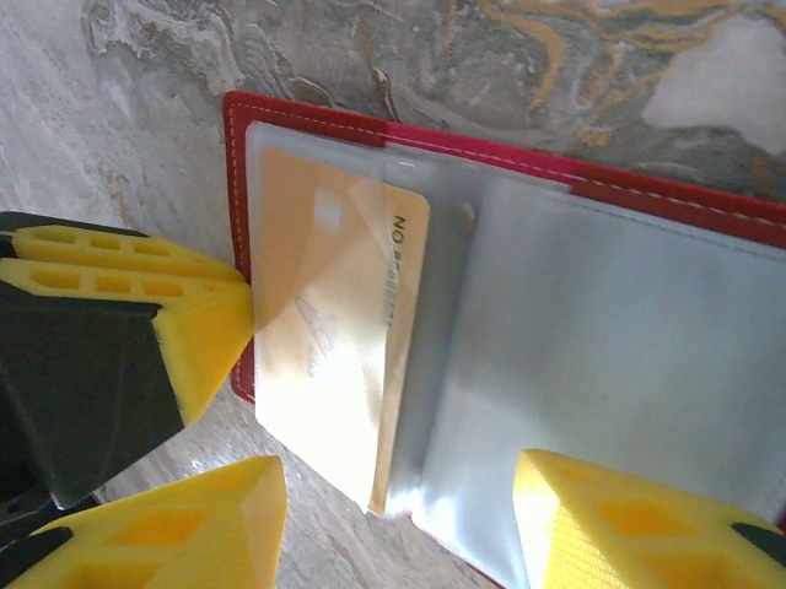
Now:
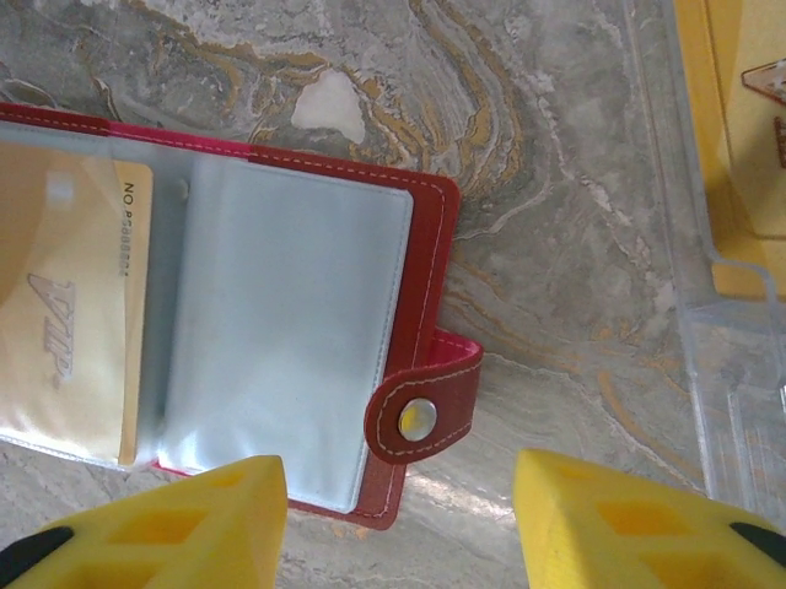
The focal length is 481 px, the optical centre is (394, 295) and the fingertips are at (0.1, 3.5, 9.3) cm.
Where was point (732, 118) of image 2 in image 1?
out of view
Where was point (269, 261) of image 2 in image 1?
[583, 337]
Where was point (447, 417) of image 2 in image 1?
out of view
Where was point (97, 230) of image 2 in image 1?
[362, 263]
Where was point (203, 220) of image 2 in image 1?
[490, 265]
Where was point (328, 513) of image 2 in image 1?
out of view
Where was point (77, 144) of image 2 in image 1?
[347, 160]
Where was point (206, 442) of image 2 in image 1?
[467, 517]
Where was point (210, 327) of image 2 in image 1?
[486, 395]
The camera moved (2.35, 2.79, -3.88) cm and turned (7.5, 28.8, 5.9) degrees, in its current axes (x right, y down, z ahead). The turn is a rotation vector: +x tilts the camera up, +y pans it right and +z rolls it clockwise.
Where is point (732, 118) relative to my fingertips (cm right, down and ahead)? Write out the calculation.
In image 1: out of view, so can't triangulate
Depth ≈ 10.7 cm
Right of the camera = (x − centre x) × depth ÷ focal length = (732 − 394) × 10.7 ÷ 481 = 7.5 cm
Down from the camera = (y − centre y) × depth ÷ focal length = (118 − 295) × 10.7 ÷ 481 = -3.9 cm
Offset = (right, down, depth) − fingertips = (7.5, -3.9, 10.7) − (0.1, 3.5, 9.3) = (7.4, -7.4, 1.4) cm
If I closed now, would that point be between the fingertips? no
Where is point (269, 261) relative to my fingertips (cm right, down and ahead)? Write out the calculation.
In image 1: (583, 337)
Lens distortion: small
With the camera's turn undone = (583, 337) rotated by (-7.5, -28.8, -5.9) degrees = (339, 391)
Disparity in y = 391 − 261 = 130 px
Pixels from centre = 391 − 295 = 96 px
Depth = (focal length × move down − pixels from centre × move ahead) ÷ disparity = (481 × 2.79 − 96 × (-3.88)) ÷ 130 = (1341.99 − (-372.48)) ÷ 130 = 1714.47 ÷ 130 = 13.2 cm
Right of the camera = (x − centre x) × depth ÷ focal length = (269 − 394) × 13.2 ÷ 481 = -3.4 cm
Down from the camera = (y − centre y) × depth ÷ focal length = (261 − 295) × 13.2 ÷ 481 = -0.9 cm
Offset = (right, down, depth) − fingertips = (-3.4, -0.9, 13.2) − (0.1, 3.5, 9.3) = (-3.5, -4.4, 3.9) cm
If I closed now, would that point be between the fingertips? no
